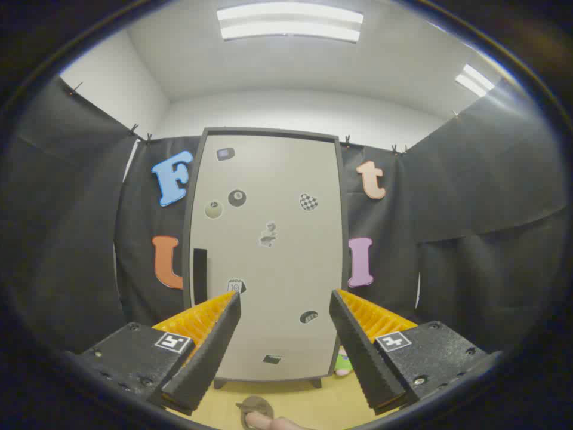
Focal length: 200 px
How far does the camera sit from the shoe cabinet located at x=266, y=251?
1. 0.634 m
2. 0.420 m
2.

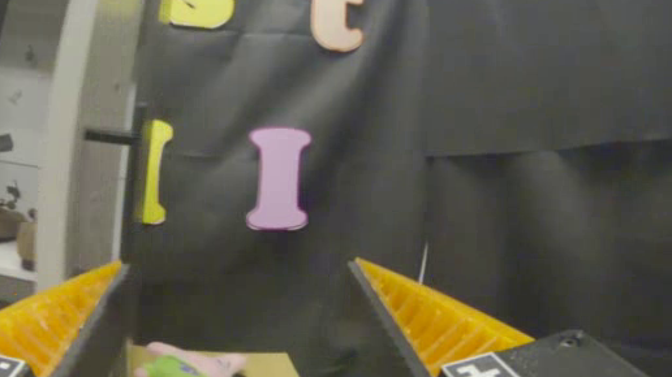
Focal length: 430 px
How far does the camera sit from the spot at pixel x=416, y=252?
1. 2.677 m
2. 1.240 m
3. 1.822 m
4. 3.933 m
2.

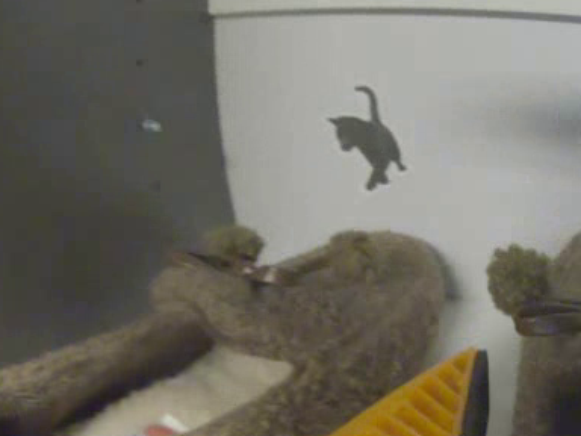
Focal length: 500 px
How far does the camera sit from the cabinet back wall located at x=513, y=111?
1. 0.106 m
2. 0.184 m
2.

